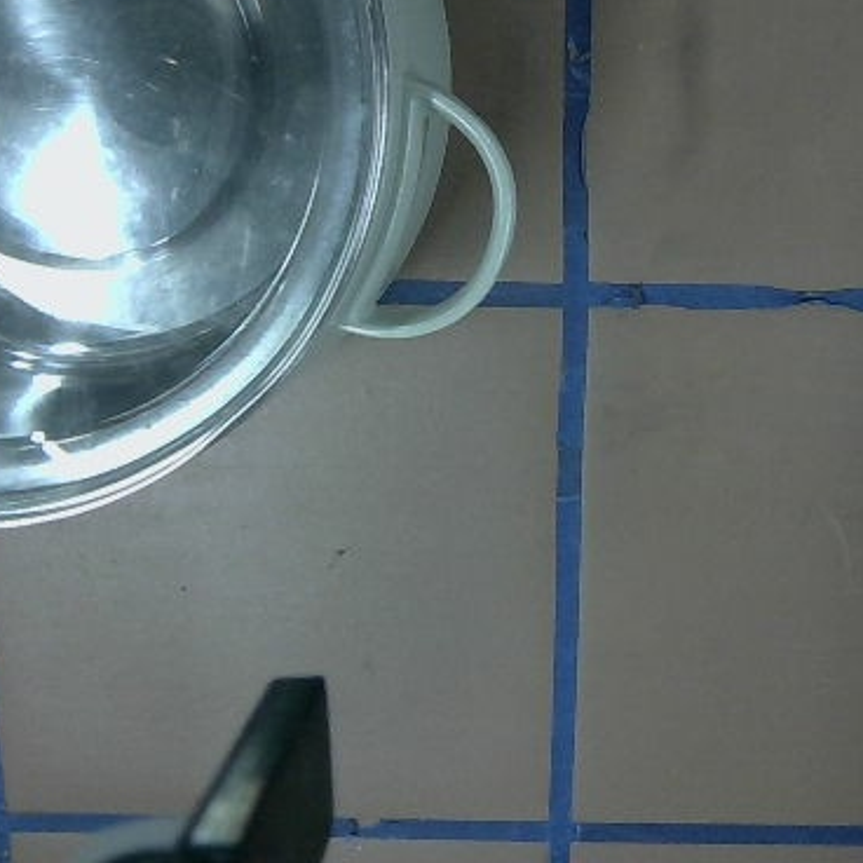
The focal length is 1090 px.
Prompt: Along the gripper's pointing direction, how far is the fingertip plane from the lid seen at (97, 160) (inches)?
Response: 8.7

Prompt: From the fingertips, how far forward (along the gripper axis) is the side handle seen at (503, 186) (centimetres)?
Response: 14.1

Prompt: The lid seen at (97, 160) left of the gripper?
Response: Yes

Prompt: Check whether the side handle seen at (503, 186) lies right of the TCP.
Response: No

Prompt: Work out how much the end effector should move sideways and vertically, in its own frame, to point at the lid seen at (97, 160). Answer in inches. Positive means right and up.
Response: [-6.9, 3.2]

